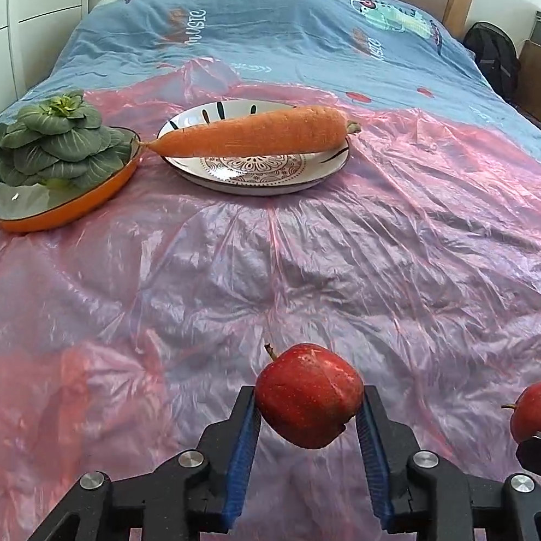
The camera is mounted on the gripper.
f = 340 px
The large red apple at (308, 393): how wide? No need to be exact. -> 34 mm
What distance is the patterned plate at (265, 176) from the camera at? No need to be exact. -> 276 mm
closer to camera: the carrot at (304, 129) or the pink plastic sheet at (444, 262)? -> The pink plastic sheet
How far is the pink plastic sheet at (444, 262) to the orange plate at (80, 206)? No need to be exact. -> 291 mm
